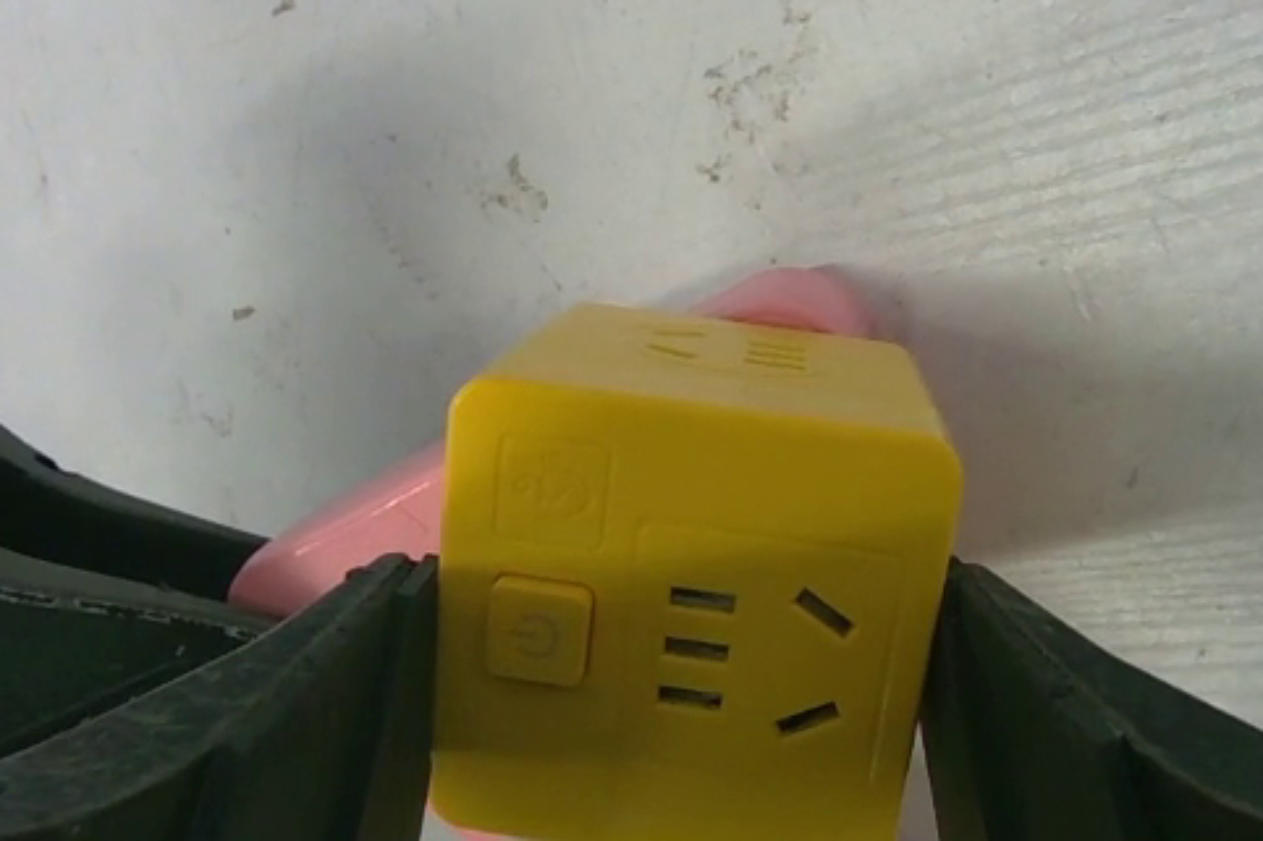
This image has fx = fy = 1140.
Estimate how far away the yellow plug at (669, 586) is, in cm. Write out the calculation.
True size ≈ 5.7 cm
Opposite edges: (441, 553), (931, 624)
Size in the image = sqrt((931 - 441)^2 + (624 - 553)^2) = 495 px
Distance from the camera = focal length * true size / size in the image = 1140 * 5.7 / 495 = 13.1 cm
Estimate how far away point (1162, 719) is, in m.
0.089
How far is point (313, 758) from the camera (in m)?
0.096
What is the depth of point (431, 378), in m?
0.293
